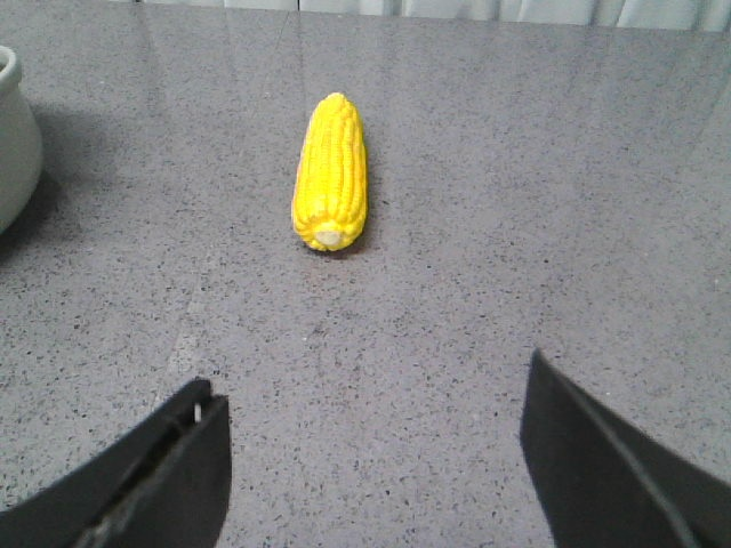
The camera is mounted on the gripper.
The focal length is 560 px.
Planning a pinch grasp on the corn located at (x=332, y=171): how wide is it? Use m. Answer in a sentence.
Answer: Measured across, the corn located at (x=332, y=171) comes to 0.051 m.
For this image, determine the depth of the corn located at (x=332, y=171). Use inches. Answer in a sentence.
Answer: In this image, the depth of the corn located at (x=332, y=171) is roughly 15.3 in.
